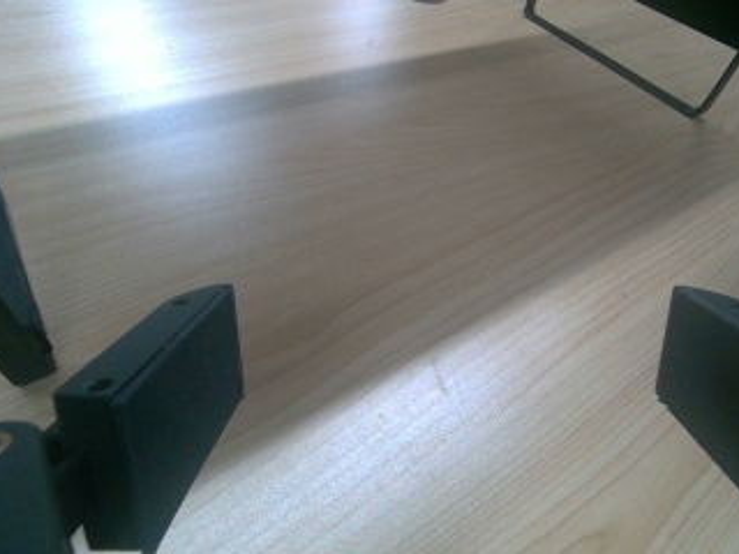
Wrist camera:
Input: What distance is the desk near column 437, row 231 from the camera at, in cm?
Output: 24.8
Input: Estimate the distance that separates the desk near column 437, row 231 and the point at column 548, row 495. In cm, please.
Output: 12.9
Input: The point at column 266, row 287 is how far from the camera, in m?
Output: 0.215
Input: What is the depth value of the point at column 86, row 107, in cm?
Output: 29.1
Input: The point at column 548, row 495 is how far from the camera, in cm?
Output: 16.9
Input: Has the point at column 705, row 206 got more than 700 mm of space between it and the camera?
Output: No.
